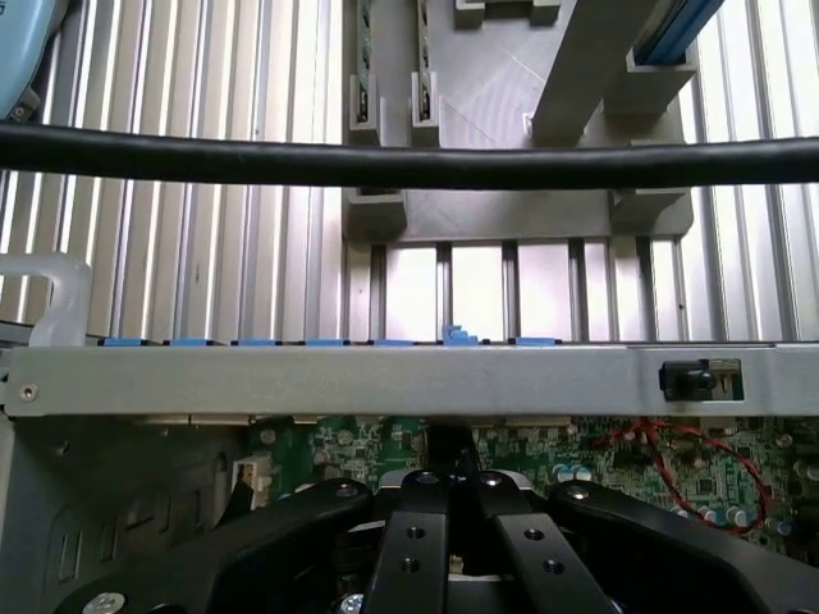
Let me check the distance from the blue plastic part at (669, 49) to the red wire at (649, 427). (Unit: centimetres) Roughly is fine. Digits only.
20
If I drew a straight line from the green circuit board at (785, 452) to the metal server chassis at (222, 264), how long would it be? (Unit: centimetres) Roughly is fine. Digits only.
33
